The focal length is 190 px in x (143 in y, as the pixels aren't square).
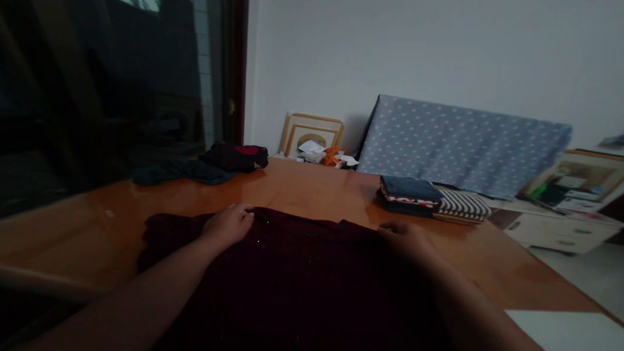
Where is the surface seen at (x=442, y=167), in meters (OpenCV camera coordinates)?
(1.019, -0.089, 1.463)

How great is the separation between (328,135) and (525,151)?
4.698 ft

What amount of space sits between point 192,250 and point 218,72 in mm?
1408

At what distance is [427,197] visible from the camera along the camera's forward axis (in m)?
0.586

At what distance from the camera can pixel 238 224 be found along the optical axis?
386 millimetres

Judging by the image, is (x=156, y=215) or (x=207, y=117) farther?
(x=207, y=117)

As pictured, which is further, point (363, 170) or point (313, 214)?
point (363, 170)

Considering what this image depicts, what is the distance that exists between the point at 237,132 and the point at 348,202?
116.9cm

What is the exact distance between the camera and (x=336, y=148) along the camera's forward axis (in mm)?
1543

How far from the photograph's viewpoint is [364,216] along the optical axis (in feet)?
1.868

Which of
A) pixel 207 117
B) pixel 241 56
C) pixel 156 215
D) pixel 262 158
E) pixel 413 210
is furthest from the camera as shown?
pixel 207 117

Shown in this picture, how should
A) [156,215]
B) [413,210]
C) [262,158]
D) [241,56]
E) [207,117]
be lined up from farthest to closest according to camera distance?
[207,117]
[241,56]
[262,158]
[413,210]
[156,215]

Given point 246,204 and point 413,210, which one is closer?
point 246,204

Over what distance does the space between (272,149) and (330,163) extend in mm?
647

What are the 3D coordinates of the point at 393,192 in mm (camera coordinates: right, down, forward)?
(253, 69, 585)

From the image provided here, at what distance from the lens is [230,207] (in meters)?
0.426

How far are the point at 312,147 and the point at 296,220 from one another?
3.871ft

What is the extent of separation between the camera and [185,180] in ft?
2.004

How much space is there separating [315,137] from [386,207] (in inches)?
43.99

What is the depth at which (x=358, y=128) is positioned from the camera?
1.459m

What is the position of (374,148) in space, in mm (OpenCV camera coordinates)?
(466, -265, 1401)

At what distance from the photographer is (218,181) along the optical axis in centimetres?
63.5

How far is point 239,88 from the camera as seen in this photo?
1.249 m
